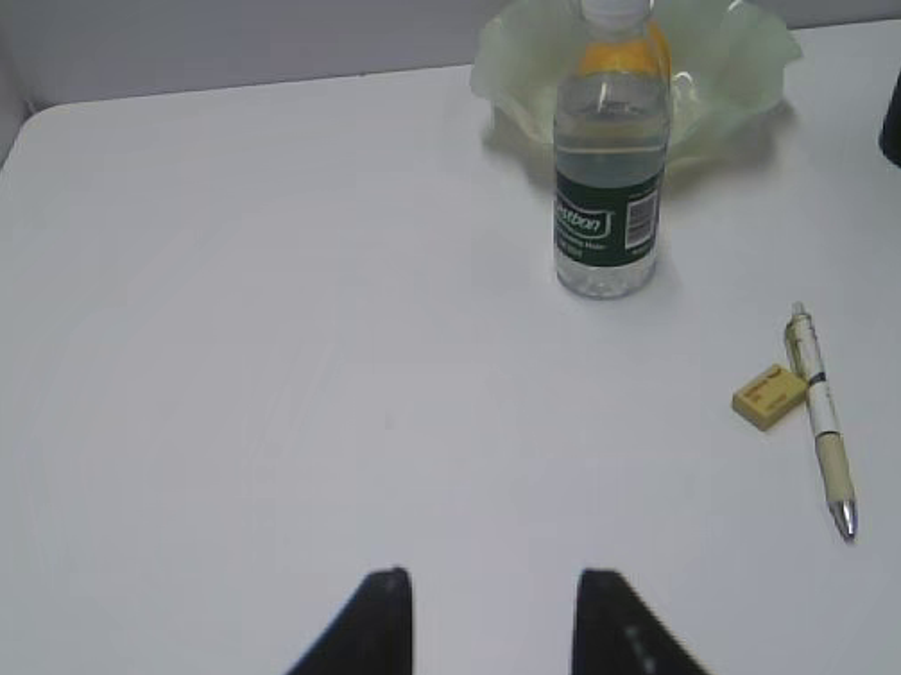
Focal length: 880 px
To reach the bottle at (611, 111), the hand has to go right.
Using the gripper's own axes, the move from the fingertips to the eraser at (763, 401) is 14 cm to the right, 8 cm down and 30 cm forward.
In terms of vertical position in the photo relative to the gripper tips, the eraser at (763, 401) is further up.
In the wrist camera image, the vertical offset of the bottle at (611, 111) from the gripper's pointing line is 5 cm up.
